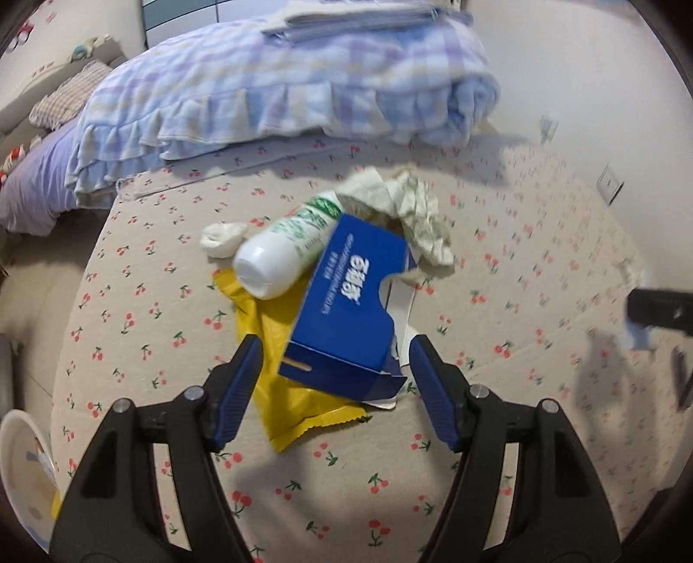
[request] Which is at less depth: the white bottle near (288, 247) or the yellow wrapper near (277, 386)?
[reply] The yellow wrapper.
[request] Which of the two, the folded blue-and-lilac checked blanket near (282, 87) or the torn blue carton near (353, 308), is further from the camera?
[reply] The folded blue-and-lilac checked blanket.
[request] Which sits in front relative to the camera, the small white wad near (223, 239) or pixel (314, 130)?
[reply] The small white wad near (223, 239).
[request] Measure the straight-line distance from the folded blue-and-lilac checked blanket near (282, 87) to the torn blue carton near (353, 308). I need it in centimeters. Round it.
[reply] Around 23 cm.
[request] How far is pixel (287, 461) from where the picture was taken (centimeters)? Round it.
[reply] Around 12 cm.
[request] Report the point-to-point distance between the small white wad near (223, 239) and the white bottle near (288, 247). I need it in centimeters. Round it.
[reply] Around 7 cm.
